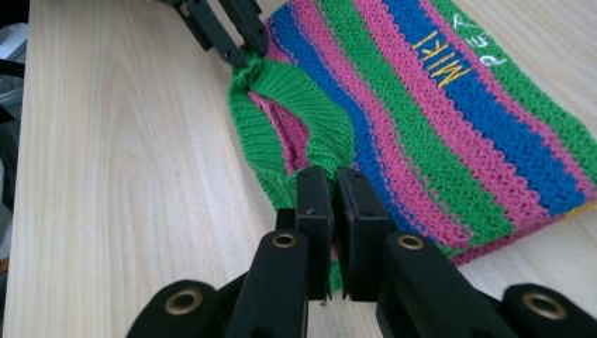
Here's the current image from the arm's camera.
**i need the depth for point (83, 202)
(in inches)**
~6.5 in

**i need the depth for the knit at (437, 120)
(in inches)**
~4.7 in

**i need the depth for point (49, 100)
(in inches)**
~8.1 in

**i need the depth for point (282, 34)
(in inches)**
~6.9 in

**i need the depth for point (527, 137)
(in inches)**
~3.9 in

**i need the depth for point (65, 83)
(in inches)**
~8.3 in

